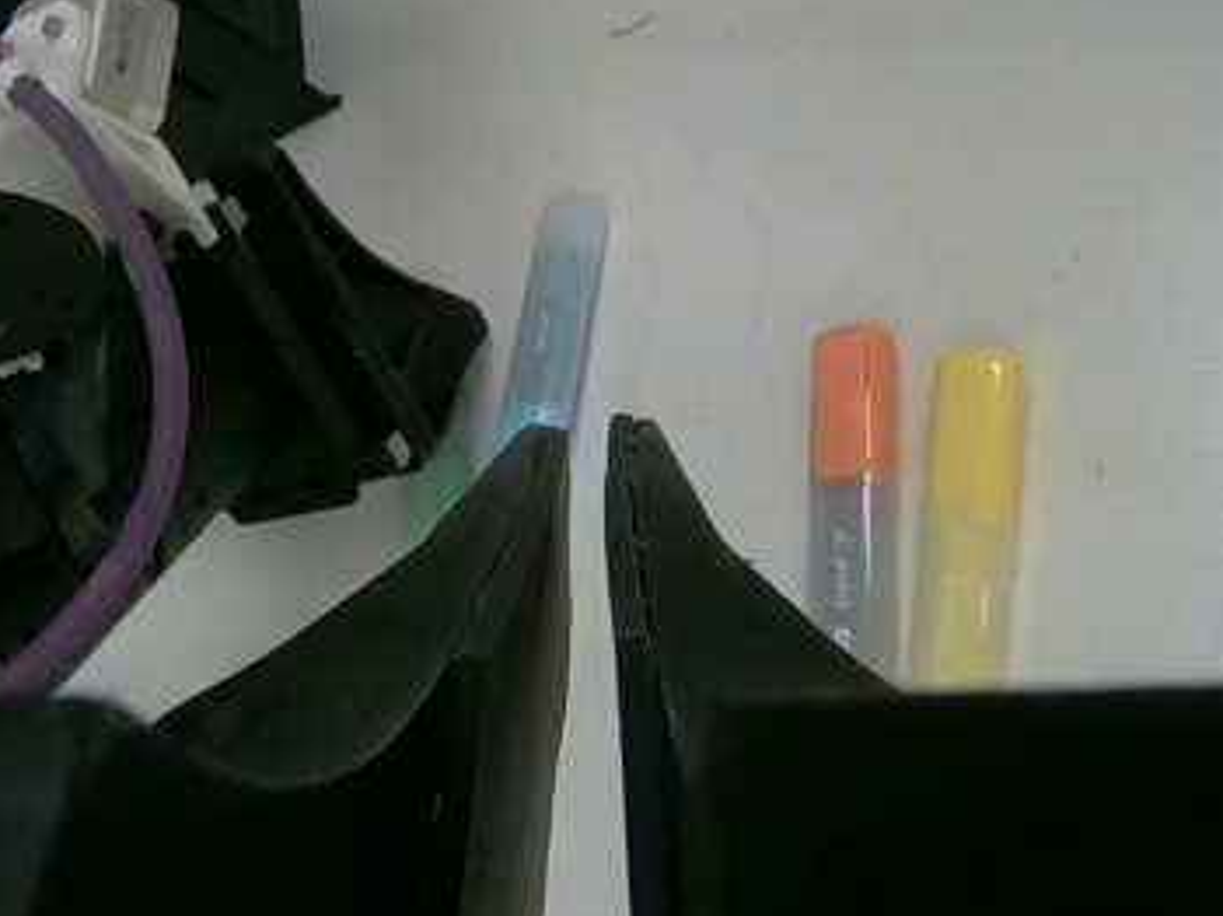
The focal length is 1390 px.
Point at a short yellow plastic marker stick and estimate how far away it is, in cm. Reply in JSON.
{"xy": [976, 428], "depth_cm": 35.4}
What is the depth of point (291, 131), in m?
0.550
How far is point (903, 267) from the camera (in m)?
0.399
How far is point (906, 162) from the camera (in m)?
0.410
